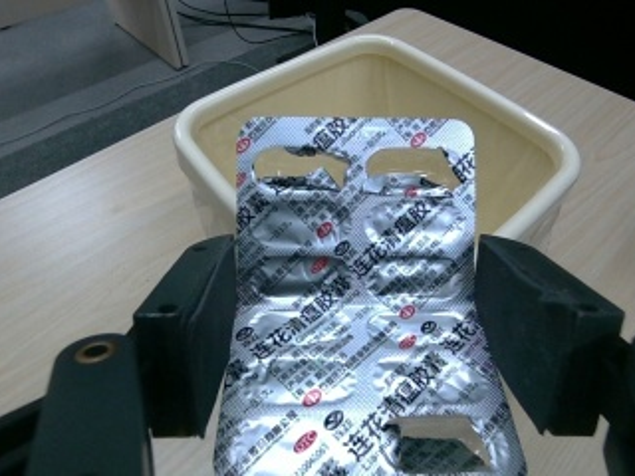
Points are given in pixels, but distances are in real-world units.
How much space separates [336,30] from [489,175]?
5.145 ft

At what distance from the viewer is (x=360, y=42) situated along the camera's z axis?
26.1 cm

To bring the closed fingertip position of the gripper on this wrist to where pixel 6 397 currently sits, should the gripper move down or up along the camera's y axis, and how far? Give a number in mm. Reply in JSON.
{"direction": "down", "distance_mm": 97}

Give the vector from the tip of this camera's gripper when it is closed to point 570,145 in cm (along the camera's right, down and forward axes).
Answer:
(11.1, -5.2, 9.1)

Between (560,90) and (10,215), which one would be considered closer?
(10,215)

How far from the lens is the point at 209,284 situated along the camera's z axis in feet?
0.242

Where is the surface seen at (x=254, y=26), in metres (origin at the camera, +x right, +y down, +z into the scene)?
(-0.279, -0.945, 1.923)

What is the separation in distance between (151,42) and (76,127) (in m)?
0.534

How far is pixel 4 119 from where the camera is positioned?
154.3cm

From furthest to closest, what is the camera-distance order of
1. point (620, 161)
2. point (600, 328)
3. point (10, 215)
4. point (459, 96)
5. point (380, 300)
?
point (620, 161) > point (10, 215) > point (459, 96) > point (380, 300) > point (600, 328)

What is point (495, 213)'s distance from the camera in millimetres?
265

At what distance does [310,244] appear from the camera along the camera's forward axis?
3.44 inches

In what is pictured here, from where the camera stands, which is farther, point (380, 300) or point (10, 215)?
point (10, 215)

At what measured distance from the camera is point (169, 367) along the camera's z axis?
0.067 metres

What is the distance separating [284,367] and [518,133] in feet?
0.660

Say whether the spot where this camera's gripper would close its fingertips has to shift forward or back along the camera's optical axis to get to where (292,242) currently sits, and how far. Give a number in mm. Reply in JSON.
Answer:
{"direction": "back", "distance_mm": 26}

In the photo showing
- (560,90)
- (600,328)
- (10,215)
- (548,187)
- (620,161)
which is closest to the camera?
(600,328)

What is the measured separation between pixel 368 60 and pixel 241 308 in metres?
0.227

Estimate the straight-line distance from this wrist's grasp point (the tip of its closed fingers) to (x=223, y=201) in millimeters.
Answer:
90

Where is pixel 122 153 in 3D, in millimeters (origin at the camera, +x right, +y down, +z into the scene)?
(-193, -83, 427)

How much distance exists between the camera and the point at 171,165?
0.416 meters

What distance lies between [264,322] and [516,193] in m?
0.207

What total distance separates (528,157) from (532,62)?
373 millimetres

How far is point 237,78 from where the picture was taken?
1685 millimetres

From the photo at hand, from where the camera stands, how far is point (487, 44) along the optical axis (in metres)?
0.548

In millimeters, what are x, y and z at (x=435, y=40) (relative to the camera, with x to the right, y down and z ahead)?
(153, -256, 554)
